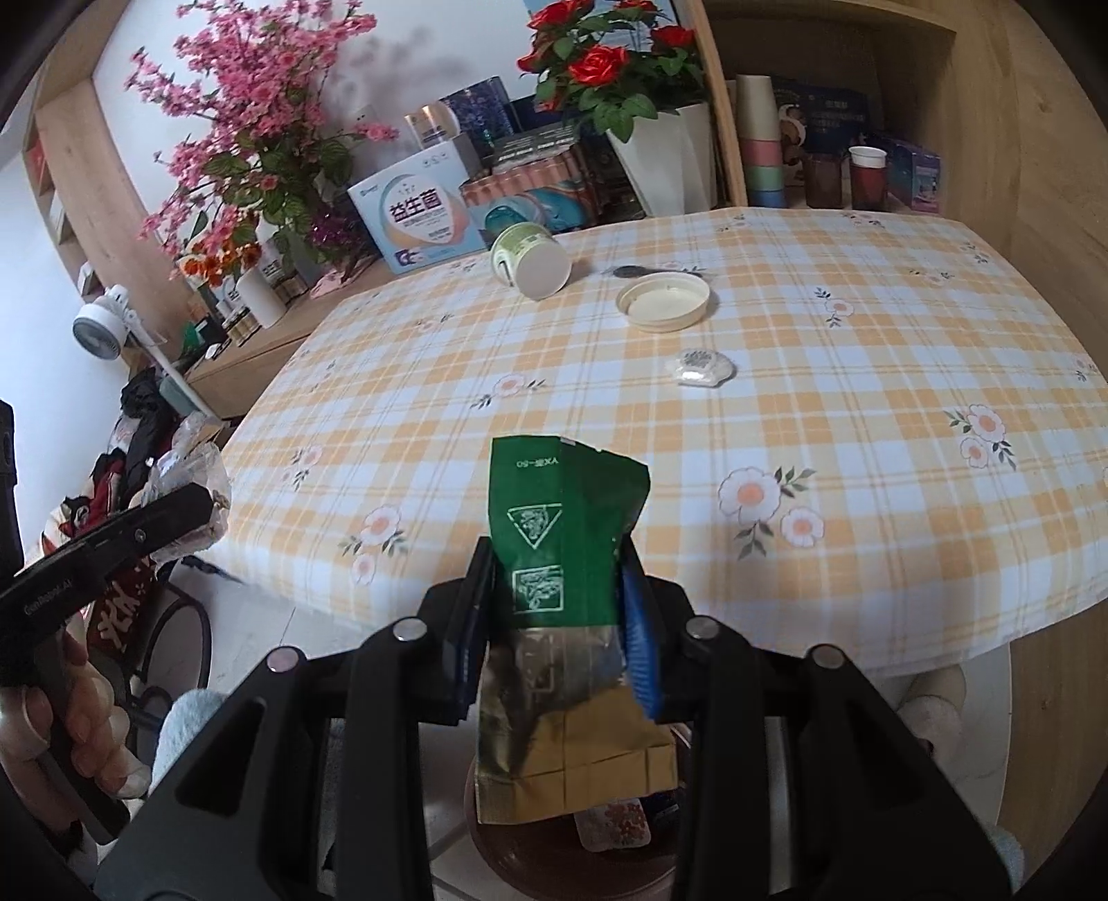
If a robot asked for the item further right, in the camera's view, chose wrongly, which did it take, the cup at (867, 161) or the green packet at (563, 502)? The green packet
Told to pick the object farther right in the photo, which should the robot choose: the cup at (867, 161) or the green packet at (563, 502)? The cup
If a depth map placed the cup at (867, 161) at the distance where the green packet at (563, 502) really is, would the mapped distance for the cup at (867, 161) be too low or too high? Too low
